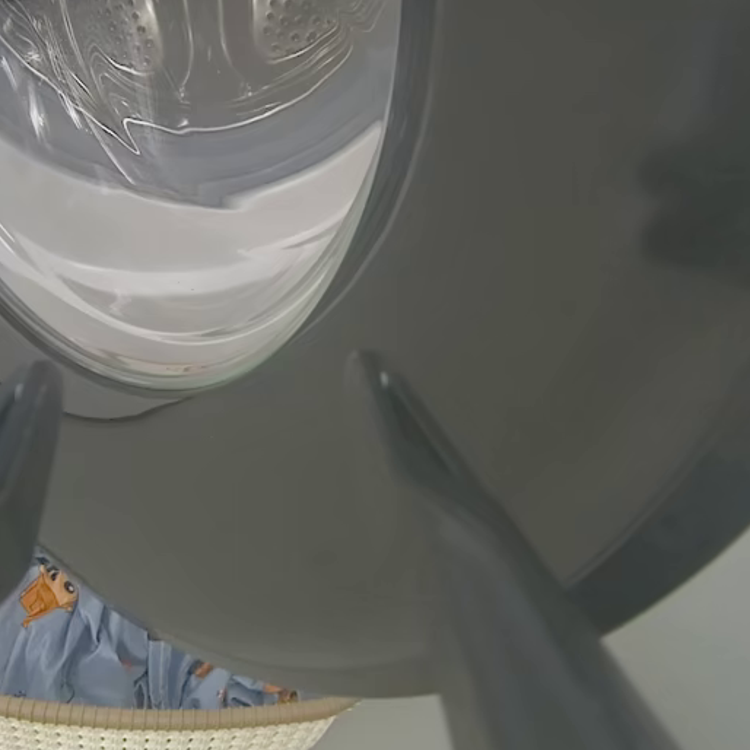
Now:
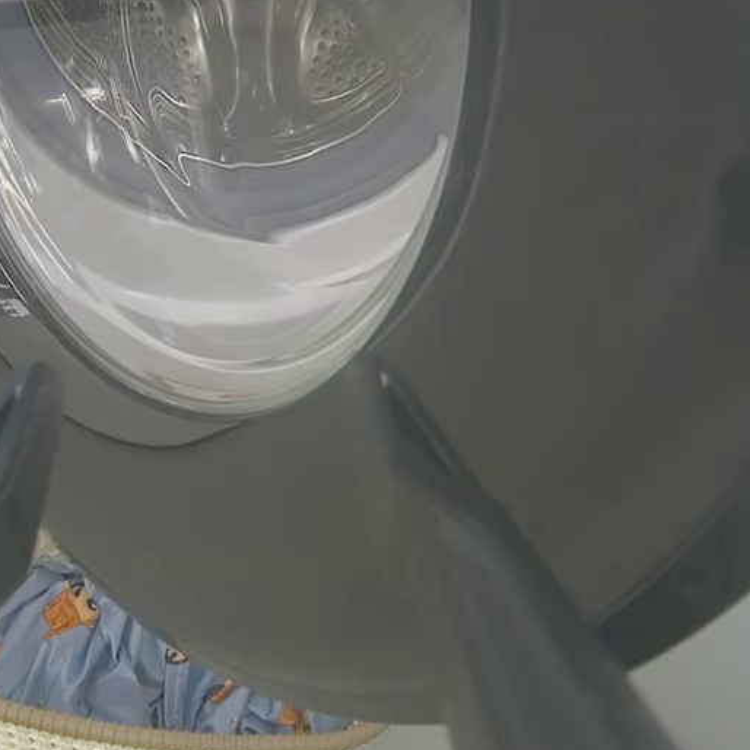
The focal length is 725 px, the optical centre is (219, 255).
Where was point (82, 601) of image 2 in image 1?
[59, 585]
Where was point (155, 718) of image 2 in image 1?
[140, 696]
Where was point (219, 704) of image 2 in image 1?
[204, 676]
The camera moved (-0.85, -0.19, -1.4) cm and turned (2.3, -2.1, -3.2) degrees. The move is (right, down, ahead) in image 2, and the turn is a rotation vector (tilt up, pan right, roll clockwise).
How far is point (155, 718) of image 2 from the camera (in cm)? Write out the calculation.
Match in image 1: (140, 696)
Lens distortion: small
Without the rotation = (140, 696) rotated by (-2.3, 2.1, 3.2) degrees = (139, 730)
Parallax in x = 139 − 155 = -16 px
Pixels from centre = 139 − 219 = -80 px
Depth = (focal length × move right − pixels from centre × move ahead) / parallax = (725 × (-0.85) − (-80) × (-1.4)) / (-16) = (-616.25 − 112) / (-16) = -728.25 / (-16) = 45.5 cm
